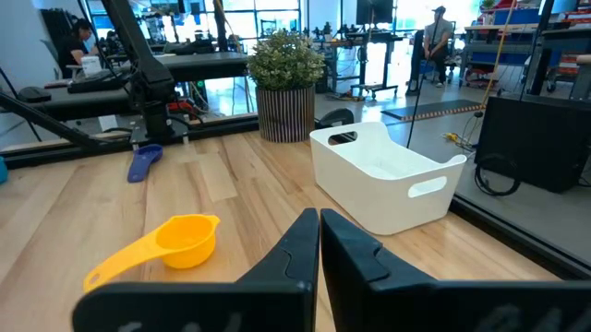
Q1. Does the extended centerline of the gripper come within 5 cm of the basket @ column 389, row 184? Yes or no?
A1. No.

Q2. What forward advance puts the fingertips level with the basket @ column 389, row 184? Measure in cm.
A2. 21.4

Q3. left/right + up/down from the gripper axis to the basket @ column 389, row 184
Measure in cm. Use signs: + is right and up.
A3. (9.7, -8.0)

